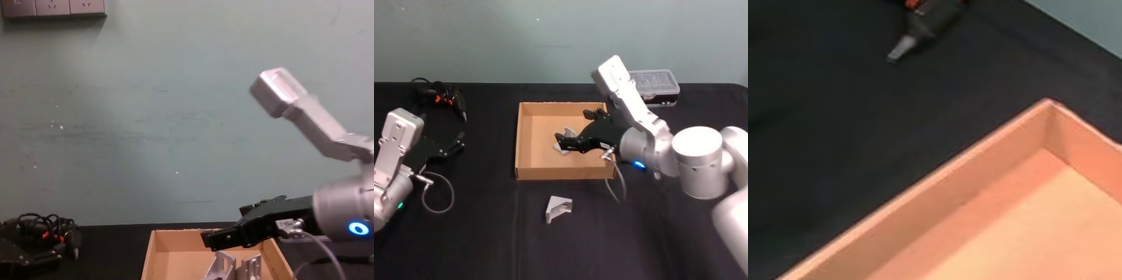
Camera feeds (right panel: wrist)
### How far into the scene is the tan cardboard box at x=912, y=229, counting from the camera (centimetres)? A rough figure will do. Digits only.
32

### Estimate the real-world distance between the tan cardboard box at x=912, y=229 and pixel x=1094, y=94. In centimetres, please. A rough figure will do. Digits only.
19

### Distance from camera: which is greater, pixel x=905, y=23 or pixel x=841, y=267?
pixel x=905, y=23

